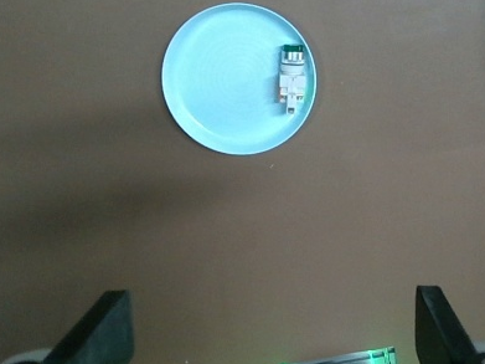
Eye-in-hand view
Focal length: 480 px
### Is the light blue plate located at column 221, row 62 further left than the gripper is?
Yes

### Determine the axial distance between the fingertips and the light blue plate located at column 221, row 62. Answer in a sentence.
The light blue plate located at column 221, row 62 lies ahead of the gripper tips, along the gripper axis, by 16.9 in.

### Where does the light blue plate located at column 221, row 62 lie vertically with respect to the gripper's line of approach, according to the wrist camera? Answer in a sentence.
In the gripper's frame, the light blue plate located at column 221, row 62 sits relative to its pointing line, up or down, at 3.6 in up.

